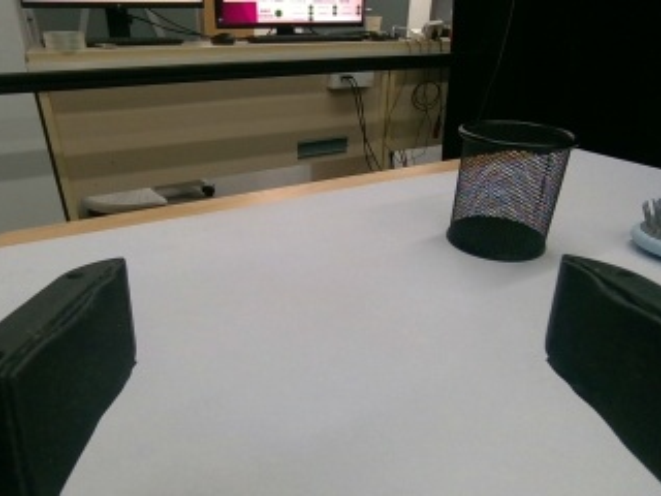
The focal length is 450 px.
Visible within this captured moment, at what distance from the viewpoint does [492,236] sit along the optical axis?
1.238 feet

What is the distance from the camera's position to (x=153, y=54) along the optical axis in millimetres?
1252

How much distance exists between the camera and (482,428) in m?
0.222

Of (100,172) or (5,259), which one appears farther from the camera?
(100,172)

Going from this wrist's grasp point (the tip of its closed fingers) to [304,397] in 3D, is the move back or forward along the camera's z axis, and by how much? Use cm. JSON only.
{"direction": "forward", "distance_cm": 12.0}

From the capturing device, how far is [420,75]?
1757 millimetres

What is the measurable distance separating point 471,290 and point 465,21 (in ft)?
4.649

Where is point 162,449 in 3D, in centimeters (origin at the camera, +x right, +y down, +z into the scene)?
(-7.7, 9.3, 19.9)

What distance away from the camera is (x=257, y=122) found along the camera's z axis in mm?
1518

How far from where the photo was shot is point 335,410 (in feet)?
0.745

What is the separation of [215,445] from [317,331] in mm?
102

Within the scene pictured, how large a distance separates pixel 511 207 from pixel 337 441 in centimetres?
23.9

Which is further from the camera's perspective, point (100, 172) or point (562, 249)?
point (100, 172)

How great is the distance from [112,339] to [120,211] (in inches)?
79.15

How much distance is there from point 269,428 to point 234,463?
0.025 meters

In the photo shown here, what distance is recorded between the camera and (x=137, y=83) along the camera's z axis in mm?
998

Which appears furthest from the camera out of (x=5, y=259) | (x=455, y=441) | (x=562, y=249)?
(x=562, y=249)

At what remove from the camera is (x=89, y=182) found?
52.44 inches

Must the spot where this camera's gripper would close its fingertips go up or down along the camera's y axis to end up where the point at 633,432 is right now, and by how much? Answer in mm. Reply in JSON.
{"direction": "down", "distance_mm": 24}

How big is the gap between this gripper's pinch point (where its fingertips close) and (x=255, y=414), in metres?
0.138

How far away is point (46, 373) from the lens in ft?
0.200

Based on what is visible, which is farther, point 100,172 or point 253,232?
point 100,172

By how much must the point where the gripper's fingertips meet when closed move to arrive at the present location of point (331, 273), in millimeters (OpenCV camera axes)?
(0, 14, 242)

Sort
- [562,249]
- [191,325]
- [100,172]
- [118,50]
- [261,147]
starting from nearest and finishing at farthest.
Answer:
[191,325], [562,249], [118,50], [100,172], [261,147]

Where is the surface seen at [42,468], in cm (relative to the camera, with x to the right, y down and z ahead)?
(-4.1, 3.1, 6.0)

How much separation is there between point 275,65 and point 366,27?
97.5cm

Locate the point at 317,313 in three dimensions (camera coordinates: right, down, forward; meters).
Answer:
(-0.010, 0.044, 0.305)
